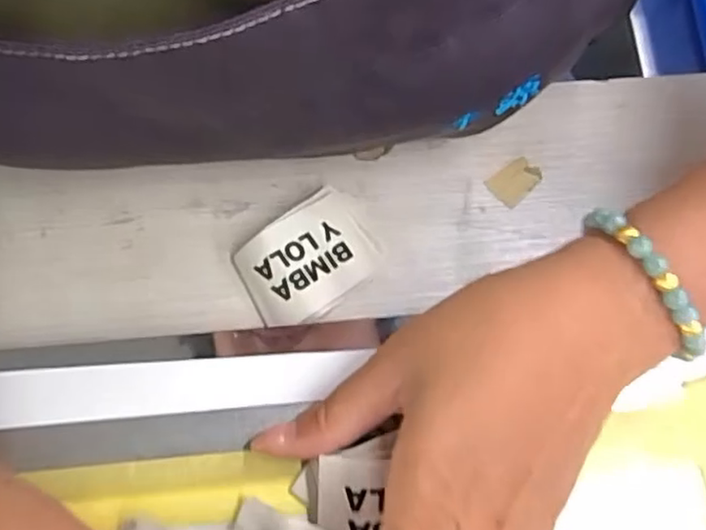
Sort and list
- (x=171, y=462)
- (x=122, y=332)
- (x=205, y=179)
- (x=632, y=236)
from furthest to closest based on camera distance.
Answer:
(x=205, y=179) > (x=122, y=332) > (x=171, y=462) > (x=632, y=236)

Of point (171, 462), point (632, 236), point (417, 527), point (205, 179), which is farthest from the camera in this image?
point (205, 179)

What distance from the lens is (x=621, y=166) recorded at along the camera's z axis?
0.315 metres

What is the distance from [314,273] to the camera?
10.72 inches

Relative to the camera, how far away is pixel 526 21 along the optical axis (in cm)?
20.5

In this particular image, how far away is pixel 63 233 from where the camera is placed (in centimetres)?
28.4

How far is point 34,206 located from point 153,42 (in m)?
0.164

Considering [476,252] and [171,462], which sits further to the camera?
[476,252]

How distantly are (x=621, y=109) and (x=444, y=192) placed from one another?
0.103 m

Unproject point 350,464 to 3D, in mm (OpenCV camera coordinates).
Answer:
(-1, 69, 222)

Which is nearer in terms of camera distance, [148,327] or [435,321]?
[435,321]

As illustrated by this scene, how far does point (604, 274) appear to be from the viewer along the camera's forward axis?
208 mm

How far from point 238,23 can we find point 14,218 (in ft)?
0.599

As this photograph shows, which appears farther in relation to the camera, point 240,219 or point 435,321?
point 240,219

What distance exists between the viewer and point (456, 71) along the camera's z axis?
0.688 feet

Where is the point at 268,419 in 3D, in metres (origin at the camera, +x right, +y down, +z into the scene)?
(-0.032, 0.058, 0.241)

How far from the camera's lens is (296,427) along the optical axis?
227mm

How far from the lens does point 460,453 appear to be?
0.191m

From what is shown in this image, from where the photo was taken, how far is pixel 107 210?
0.289 meters

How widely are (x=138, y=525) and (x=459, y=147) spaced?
20.9 centimetres

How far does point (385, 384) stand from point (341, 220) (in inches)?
3.45

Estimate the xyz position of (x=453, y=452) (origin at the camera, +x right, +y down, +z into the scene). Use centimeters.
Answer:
(3.0, 5.6, 19.1)

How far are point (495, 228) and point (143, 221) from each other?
0.159 metres
